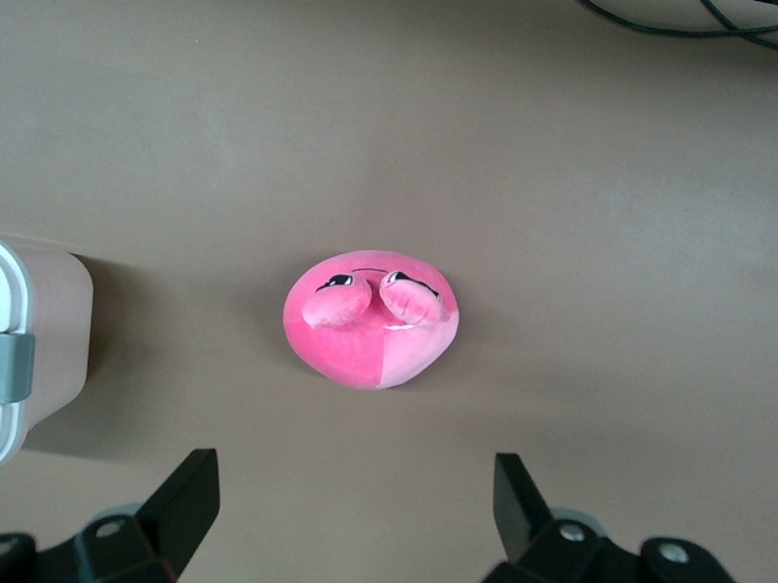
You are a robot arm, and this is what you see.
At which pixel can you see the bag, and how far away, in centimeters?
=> Not in this picture.
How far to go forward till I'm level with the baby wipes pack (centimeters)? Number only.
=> No baby wipes pack visible.
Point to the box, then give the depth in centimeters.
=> column 30, row 352, 43.6 cm
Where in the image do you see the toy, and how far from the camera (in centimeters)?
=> column 371, row 317, 41.4 cm
